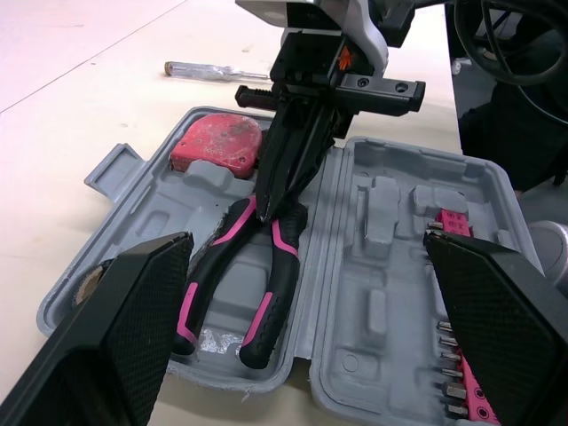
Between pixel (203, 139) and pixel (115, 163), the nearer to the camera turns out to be pixel (115, 163).
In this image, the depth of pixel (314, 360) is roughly 6 in.
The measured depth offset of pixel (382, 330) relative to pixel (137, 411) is 4 in.
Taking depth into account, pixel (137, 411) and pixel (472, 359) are 3 in apart.
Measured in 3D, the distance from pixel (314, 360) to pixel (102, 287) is 4 in.
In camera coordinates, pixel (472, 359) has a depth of 3 in.
